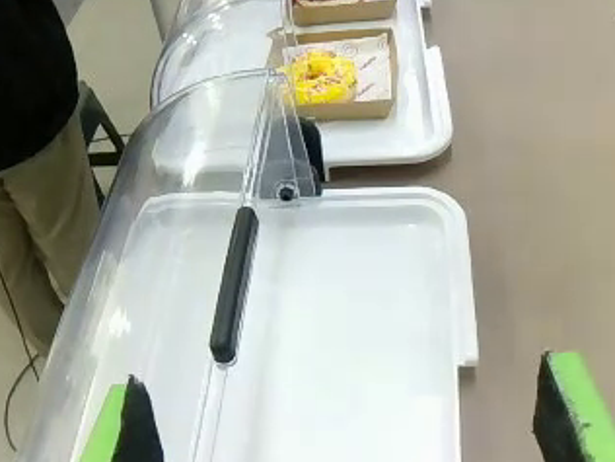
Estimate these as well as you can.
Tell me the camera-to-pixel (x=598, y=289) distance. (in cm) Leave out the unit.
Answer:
56.0
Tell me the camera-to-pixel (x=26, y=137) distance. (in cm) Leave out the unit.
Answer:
91.1
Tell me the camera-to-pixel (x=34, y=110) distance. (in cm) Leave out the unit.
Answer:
89.0
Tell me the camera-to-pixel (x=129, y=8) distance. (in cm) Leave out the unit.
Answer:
279.9
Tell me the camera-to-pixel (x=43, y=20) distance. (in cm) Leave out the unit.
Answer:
87.5
